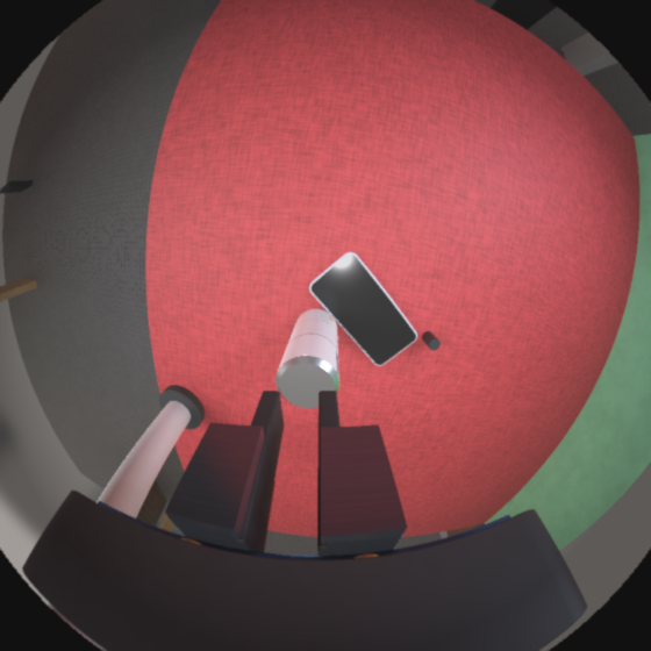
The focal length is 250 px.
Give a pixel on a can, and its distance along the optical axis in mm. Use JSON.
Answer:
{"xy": [309, 360], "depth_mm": 186}

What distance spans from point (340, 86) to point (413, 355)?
38.0 cm

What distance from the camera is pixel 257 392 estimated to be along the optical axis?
14.13 inches

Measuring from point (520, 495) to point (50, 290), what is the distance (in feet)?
11.233

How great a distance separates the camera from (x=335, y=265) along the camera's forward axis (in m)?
0.282

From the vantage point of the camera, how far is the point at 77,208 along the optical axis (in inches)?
39.10

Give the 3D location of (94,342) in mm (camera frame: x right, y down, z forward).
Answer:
(-1889, 138, 1373)

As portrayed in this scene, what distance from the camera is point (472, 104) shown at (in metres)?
0.196

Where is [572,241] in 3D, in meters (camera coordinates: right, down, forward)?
(0.428, -0.146, 0.251)

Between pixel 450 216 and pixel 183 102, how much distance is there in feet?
1.340

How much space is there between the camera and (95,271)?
117.0cm

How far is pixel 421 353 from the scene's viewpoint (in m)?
0.329

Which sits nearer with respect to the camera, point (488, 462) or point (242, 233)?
point (242, 233)

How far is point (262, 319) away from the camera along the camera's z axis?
0.316 meters

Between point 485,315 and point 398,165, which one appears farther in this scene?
point 485,315

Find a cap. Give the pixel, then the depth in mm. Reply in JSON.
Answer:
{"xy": [430, 341], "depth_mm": 292}

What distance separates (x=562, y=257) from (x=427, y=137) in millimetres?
299

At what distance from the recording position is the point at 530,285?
28.5 centimetres

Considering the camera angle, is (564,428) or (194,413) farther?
(564,428)

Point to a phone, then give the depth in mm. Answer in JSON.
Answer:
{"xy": [363, 308], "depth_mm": 299}
